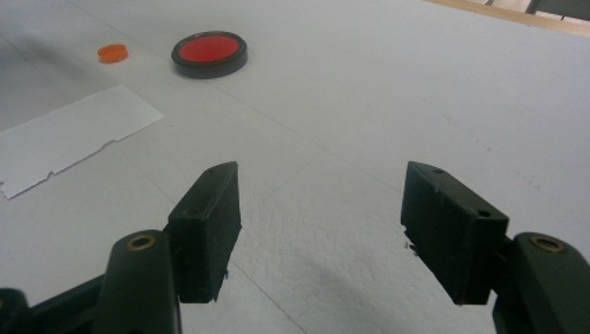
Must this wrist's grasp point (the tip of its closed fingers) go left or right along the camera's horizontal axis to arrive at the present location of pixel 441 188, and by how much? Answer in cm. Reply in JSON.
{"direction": "right", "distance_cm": 3.0}

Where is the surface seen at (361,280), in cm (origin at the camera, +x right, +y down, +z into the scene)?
(3.1, 5.3, 14.0)

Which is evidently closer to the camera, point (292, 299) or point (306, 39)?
point (292, 299)

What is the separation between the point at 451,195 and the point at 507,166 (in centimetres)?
14.5

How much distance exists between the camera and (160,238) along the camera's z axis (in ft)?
0.215

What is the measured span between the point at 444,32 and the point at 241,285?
32.1 cm

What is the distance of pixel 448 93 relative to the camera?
0.240 metres

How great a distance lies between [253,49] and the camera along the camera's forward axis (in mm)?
300

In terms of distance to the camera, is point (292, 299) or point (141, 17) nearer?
point (292, 299)

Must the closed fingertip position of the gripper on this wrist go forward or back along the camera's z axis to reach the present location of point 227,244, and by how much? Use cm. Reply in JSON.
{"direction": "back", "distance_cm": 3.1}

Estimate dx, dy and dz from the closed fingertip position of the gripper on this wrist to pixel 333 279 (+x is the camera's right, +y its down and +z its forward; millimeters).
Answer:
(9, 46, 28)

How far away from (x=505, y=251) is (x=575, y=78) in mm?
279

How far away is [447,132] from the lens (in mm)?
208

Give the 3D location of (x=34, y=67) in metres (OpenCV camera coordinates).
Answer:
(-0.247, -0.094, 0.285)

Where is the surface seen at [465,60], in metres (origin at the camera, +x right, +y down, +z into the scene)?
(0.157, -0.097, 0.275)

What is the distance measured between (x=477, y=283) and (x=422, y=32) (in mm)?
313

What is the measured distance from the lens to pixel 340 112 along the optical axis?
8.95 inches

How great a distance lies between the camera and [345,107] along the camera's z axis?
0.231 m

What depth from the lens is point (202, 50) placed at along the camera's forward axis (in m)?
0.276

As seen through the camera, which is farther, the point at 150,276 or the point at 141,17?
the point at 141,17

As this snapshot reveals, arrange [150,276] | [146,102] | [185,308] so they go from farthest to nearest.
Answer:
[146,102] → [185,308] → [150,276]

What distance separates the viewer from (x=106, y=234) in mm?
159

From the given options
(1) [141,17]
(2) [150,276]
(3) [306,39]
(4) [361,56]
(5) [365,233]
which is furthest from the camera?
(1) [141,17]

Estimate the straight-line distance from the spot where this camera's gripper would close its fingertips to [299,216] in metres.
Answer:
0.057

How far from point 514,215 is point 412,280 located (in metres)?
0.073

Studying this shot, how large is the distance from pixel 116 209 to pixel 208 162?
5.8 centimetres

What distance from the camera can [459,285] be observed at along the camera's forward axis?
2.82 inches
